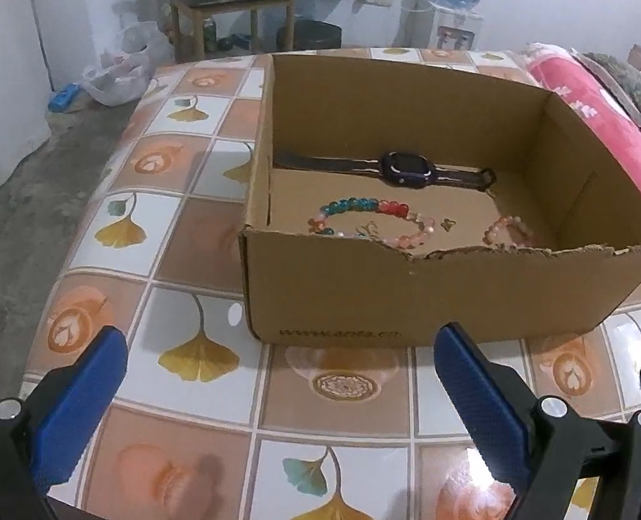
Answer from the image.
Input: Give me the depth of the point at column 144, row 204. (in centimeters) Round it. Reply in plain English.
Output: The distance from the camera to the point at column 144, row 204 is 32 centimeters.
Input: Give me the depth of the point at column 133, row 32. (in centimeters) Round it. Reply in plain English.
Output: The distance from the camera to the point at column 133, row 32 is 128 centimeters.
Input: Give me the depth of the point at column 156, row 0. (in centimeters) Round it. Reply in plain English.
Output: The distance from the camera to the point at column 156, row 0 is 137 centimeters.
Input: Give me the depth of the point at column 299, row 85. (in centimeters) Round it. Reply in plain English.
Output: The distance from the camera to the point at column 299, row 85 is 32 centimeters.
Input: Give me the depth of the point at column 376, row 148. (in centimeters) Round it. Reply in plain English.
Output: The distance from the camera to the point at column 376, row 148 is 38 centimeters.
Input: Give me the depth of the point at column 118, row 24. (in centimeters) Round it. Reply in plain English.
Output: The distance from the camera to the point at column 118, row 24 is 128 centimeters.
